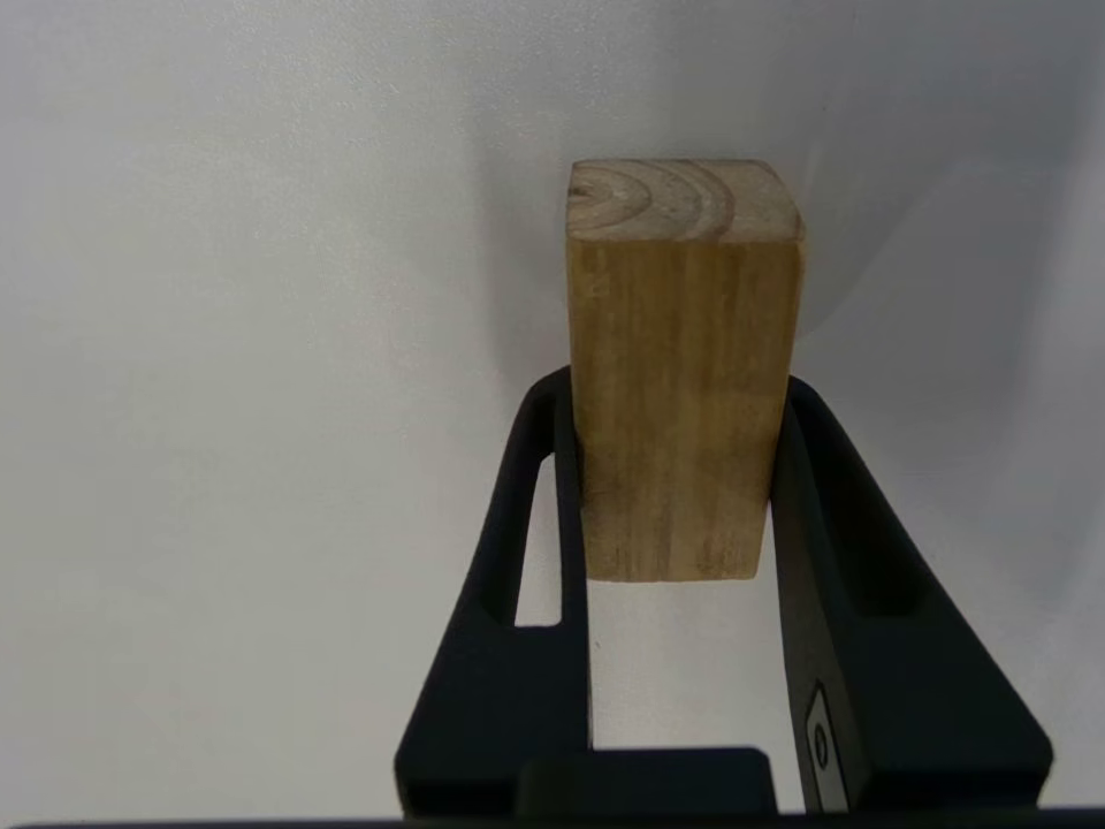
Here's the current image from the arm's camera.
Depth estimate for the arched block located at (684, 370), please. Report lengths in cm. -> 9.5 centimeters.
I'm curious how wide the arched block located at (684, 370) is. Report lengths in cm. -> 2.8 centimeters.
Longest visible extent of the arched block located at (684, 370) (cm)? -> 6.3 centimeters.
